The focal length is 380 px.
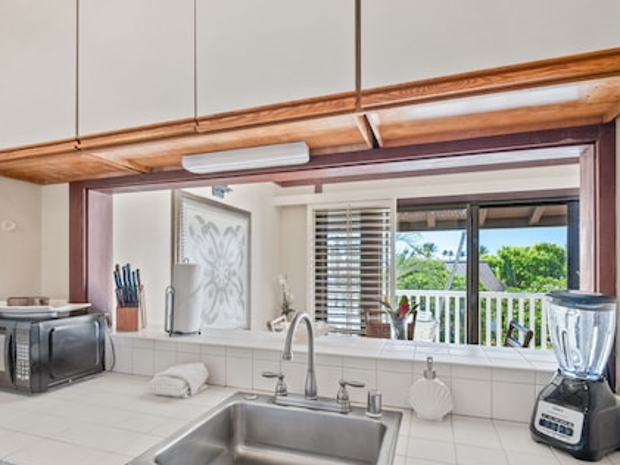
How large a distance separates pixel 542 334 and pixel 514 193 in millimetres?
1311

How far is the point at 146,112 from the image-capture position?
123 centimetres

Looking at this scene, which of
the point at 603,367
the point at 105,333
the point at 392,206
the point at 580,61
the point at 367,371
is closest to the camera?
the point at 580,61

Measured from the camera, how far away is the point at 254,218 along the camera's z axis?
3.51 m

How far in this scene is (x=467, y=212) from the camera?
12.7 feet

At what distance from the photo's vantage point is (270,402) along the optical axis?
1.27 meters

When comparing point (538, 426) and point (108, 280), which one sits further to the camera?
point (108, 280)

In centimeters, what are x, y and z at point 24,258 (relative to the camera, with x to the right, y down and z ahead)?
(-132, 12, 168)

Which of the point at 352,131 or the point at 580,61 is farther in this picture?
the point at 352,131

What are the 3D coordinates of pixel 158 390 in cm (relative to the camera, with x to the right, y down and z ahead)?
(-54, 57, 128)

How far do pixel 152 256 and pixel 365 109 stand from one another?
4.78ft

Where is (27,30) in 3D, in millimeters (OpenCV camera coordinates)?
(-1038, -733, 1407)

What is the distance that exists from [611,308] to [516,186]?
2937 mm

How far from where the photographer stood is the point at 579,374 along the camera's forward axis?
99 cm

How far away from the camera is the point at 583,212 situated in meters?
1.21

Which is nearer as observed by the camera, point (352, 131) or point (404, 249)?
point (352, 131)

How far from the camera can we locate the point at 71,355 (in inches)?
54.7

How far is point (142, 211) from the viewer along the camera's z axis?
1951mm

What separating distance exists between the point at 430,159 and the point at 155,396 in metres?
1.26

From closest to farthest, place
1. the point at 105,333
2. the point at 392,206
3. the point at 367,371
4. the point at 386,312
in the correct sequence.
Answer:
1. the point at 367,371
2. the point at 105,333
3. the point at 386,312
4. the point at 392,206

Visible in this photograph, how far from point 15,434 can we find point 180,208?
1.42m

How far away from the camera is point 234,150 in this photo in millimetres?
1332

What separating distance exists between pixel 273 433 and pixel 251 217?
2.39m
